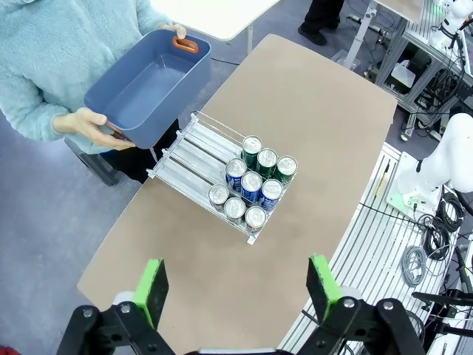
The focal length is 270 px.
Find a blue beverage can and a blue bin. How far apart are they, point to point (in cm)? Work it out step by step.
Blue beverage can: at (271, 190), depth ≈ 63.0 cm
Blue bin: at (142, 94), depth ≈ 61.4 cm
Gap in the image plane ≈ 39.9 cm
Depth gap = 63.0 - 61.4 = 1.6 cm
Total distance = sqrt(gap in the image plane^2 + depth gap^2) = sqrt(39.9^2 + 1.6^2) = 39.9 cm
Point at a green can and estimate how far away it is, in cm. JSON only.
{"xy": [267, 160], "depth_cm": 65.5}
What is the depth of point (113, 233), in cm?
73.8
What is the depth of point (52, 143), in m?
1.831
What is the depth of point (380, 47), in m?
2.175
